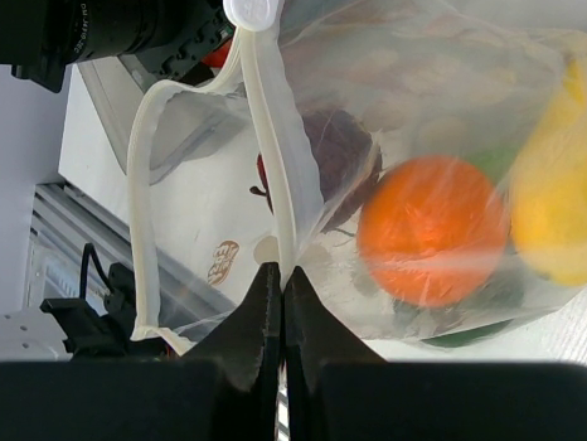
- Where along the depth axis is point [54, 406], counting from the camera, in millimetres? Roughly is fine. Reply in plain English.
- 33 mm.
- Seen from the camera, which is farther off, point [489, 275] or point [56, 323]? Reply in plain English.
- Point [56, 323] sits farther back.
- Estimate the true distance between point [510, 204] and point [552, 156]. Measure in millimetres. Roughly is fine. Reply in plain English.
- 31 mm
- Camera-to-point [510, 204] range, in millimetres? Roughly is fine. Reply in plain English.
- 253 mm from the camera.
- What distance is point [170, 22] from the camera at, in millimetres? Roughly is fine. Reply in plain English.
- Roughly 310 mm.
